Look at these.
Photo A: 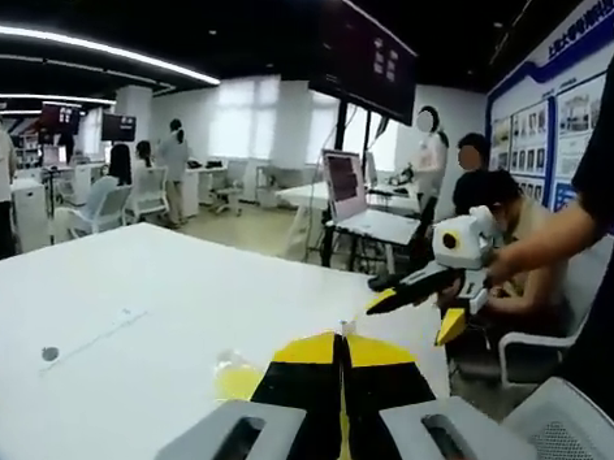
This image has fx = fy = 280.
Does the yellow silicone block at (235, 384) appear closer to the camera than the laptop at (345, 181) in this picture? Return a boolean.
true
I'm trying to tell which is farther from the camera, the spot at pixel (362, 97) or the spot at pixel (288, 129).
Looks like the spot at pixel (288, 129).
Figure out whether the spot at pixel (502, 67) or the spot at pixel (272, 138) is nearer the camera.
The spot at pixel (502, 67) is nearer.
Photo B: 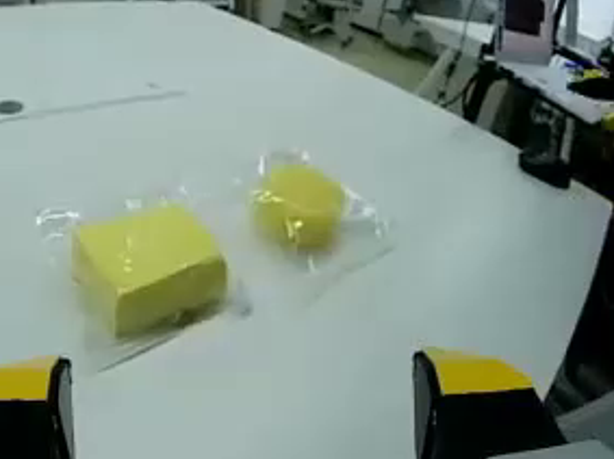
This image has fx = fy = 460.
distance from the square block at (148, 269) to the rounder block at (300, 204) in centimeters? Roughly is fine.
Just about 15 cm.
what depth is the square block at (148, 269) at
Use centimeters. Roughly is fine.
The camera is 27 cm from the square block at (148, 269).
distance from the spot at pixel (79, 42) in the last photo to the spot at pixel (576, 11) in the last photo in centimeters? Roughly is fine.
About 179 cm apart.
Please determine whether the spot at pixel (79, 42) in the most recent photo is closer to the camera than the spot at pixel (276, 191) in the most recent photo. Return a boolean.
false
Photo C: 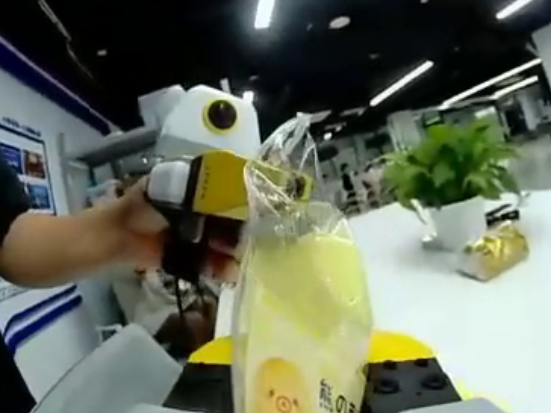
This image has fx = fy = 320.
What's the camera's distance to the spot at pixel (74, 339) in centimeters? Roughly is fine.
167 cm.
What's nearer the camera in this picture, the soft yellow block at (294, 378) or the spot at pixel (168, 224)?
I'd say the soft yellow block at (294, 378).
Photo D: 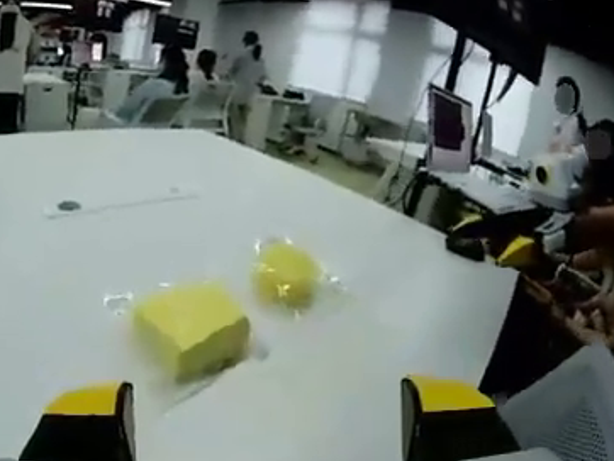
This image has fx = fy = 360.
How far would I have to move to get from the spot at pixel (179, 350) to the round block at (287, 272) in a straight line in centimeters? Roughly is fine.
Just about 18 cm.
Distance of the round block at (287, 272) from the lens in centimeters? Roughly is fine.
Its depth is about 42 cm.
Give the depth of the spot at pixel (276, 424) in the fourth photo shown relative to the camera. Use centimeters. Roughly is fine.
Its depth is about 26 cm.
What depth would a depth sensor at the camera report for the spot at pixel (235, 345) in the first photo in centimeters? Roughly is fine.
I'd estimate 44 cm.
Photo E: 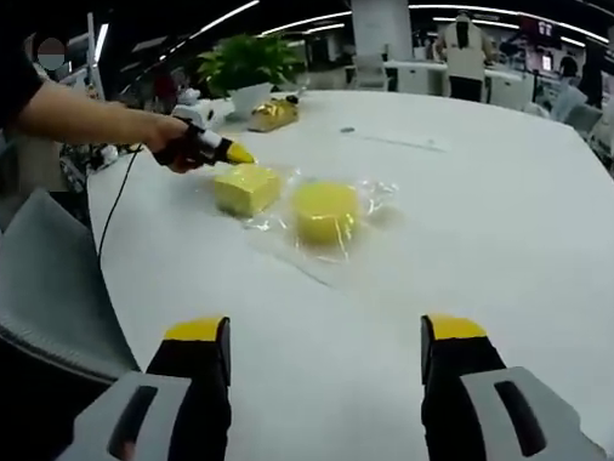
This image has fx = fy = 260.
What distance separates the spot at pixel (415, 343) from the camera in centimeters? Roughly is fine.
Looks like 18 cm.
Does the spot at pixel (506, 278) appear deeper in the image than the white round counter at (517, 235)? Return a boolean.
false
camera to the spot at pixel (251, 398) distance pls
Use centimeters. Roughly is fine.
Around 16 cm.
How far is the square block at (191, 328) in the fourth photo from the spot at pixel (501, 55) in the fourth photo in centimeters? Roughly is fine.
Looks like 106 cm.
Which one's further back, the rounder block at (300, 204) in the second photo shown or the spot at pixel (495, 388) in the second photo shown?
That would be the rounder block at (300, 204) in the second photo shown.
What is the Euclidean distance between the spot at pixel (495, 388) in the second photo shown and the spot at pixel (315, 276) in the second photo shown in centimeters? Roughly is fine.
Straight line: 28 cm.
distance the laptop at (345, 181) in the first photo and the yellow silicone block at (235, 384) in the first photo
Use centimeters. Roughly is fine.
~80 cm
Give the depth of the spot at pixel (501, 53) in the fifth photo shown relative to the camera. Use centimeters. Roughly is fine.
Estimated at 324 cm.
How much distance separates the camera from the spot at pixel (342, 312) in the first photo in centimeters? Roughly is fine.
It's 57 cm away.
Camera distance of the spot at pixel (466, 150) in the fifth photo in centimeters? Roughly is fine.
The camera is 42 cm from the spot at pixel (466, 150) in the fifth photo.
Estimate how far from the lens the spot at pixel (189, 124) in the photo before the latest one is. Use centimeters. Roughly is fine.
Approximately 299 cm.
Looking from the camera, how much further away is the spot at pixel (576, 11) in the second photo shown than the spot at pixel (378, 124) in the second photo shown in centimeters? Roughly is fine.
Just about 80 cm.
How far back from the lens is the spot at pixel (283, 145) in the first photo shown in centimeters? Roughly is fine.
484 cm.
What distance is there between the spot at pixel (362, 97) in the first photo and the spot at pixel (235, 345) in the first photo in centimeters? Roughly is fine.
78 cm or so.
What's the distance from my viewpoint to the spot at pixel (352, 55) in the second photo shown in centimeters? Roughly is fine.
Maybe 411 cm.
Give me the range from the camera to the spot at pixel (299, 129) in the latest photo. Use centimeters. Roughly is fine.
Depth: 67 cm.
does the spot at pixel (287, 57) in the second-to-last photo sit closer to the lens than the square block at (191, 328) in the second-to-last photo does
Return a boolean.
false
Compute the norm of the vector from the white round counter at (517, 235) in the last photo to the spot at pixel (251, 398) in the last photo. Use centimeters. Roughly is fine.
Looks like 32 cm.
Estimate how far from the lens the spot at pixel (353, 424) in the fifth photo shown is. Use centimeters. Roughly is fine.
Close to 14 cm.
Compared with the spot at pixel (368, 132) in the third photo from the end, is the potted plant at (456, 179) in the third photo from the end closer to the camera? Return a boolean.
true
